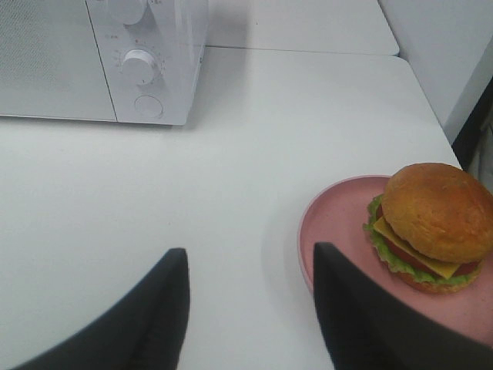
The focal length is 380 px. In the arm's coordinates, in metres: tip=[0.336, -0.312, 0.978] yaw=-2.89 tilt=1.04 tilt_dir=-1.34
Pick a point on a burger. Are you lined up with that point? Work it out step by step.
Burger: at (435, 220)
Going straight down, the gripper lands: below the image
Error right in the image ≈ 0.177 m
Error up in the image ≈ 0.125 m
Image right, in the arm's axes = (cos(yaw), sin(yaw)) = (cos(-2.89), sin(-2.89)) = (-0.969, -0.249)
Image up, in the arm's axes = (-sin(yaw), cos(yaw)) = (0.249, -0.969)
Move = error right × image right + error up × image up = 0.177 × (-0.969, -0.249) + 0.125 × (0.249, -0.969) = (-0.140, -0.165) m
Goal = tip + move = (0.336, -0.312) + (-0.140, -0.165) = (0.196, -0.477) m
Length of the move = √((-0.140)² + (-0.165)²) = 0.216 m
Lined up (within 0.02 m)? 0.216 ≥ 0.02, so no
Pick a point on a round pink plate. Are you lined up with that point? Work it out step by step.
Round pink plate: at (335, 227)
Going straight down, the gripper lands: below the image
Error right in the image ≈ 0.113 m
Error up in the image ≈ 0.163 m
Image right, in the arm's axes = (cos(yaw), sin(yaw)) = (cos(-2.89), sin(-2.89)) = (-0.969, -0.249)
Image up, in the arm's axes = (-sin(yaw), cos(yaw)) = (0.249, -0.969)
Move = error right × image right + error up × image up = 0.113 × (-0.969, -0.249) + 0.163 × (0.249, -0.969) = (-0.069, -0.186) m
Goal = tip + move = (0.336, -0.312) + (-0.069, -0.186) = (0.267, -0.498) m
Length of the move = √((-0.069)² + (-0.186)²) = 0.198 m
Lined up (within 0.02 m)? 0.198 ≥ 0.02, so no
